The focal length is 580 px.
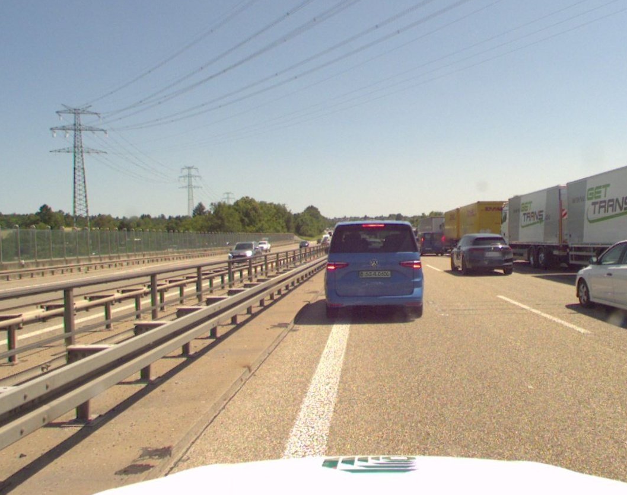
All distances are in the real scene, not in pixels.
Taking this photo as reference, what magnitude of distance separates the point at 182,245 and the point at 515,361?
238 ft

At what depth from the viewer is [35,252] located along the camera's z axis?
1702 inches

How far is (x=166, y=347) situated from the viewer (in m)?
5.72

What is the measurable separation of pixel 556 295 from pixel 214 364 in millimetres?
10506

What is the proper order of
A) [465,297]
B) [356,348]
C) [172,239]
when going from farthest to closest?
[172,239]
[465,297]
[356,348]

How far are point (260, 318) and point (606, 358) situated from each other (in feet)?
19.9

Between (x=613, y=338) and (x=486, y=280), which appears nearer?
(x=613, y=338)

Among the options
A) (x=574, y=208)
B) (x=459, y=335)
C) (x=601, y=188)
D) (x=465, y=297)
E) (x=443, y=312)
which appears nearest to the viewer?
(x=459, y=335)

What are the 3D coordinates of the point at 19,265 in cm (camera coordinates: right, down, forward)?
(-1974, 118, 4112)

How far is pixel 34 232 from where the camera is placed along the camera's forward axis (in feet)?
142

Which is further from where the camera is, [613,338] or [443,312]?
[443,312]

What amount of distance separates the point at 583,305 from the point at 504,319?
2872 millimetres

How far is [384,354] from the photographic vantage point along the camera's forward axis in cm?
759

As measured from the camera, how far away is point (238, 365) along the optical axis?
677 centimetres

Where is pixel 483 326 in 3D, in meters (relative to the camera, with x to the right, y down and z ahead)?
(2.98, 1.36, 9.76)

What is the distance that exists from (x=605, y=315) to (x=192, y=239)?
7386 centimetres

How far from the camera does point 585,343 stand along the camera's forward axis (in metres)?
7.85

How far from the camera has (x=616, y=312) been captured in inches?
433

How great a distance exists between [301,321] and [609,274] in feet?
19.5

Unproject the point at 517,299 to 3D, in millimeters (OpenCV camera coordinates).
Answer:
(5077, 1262, 13756)

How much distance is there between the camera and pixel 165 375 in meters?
6.34

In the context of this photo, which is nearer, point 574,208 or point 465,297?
point 465,297

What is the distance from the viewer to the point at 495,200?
132ft
